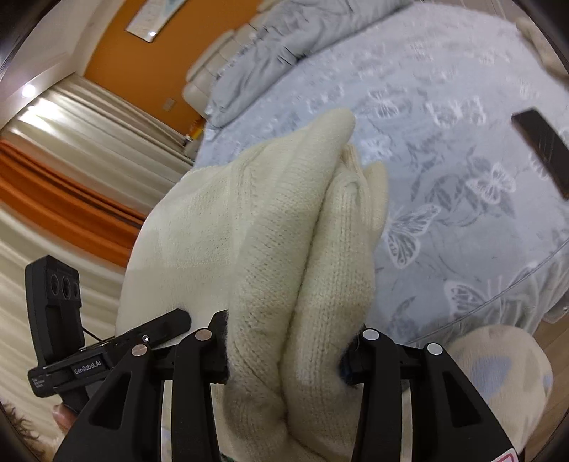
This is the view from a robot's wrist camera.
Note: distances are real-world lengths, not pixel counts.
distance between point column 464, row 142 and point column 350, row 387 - 345 millimetres.
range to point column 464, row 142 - 220 millimetres.
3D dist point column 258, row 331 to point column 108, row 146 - 2142 millimetres.
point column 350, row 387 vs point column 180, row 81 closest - Point column 350, row 387.
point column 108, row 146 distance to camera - 1318 millimetres.
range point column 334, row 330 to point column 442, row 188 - 265 millimetres.
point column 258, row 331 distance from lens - 74 millimetres.
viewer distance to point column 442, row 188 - 231 millimetres.
